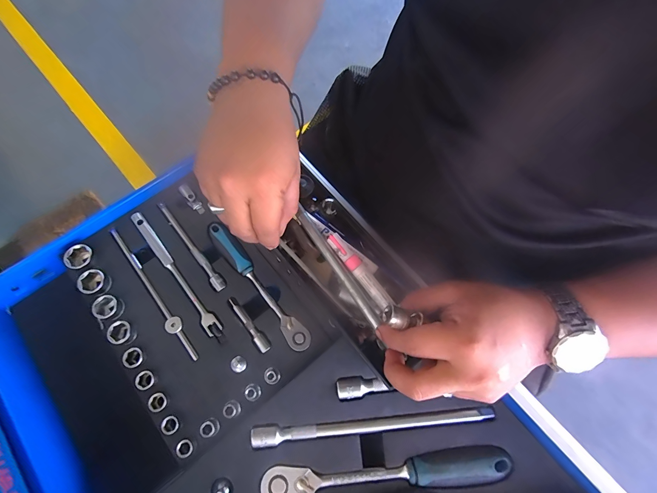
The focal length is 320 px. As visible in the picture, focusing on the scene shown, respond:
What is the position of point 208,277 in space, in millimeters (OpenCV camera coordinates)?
(-142, 37, 372)

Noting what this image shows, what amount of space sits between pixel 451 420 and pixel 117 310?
0.378 meters

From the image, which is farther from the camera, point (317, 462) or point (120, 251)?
point (120, 251)

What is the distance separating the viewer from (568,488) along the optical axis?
311 millimetres

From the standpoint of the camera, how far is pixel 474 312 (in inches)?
9.40

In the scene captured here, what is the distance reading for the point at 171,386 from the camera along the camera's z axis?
0.328 metres

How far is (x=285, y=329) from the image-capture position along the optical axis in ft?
1.164

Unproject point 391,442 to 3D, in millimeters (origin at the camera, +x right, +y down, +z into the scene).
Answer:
(64, 197, 318)

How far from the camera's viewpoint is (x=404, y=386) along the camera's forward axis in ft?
0.793

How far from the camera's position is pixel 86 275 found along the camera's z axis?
357mm

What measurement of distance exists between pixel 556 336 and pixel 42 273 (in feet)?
1.771

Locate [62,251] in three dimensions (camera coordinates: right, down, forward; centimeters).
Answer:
(-31.7, 0.6, 37.6)

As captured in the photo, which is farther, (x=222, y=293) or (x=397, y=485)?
(x=222, y=293)

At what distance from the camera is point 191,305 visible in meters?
0.361

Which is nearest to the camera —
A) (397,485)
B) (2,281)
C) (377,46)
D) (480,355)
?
(480,355)

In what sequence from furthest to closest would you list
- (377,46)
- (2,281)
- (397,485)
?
1. (377,46)
2. (2,281)
3. (397,485)

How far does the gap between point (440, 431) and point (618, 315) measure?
19.1cm

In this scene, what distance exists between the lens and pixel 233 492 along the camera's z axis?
11.83 inches

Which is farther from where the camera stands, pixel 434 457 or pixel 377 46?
pixel 377 46

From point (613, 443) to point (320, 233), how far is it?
1.439 m

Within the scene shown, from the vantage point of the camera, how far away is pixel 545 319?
246 mm

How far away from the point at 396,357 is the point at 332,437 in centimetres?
12.5

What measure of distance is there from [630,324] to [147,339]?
0.438 meters
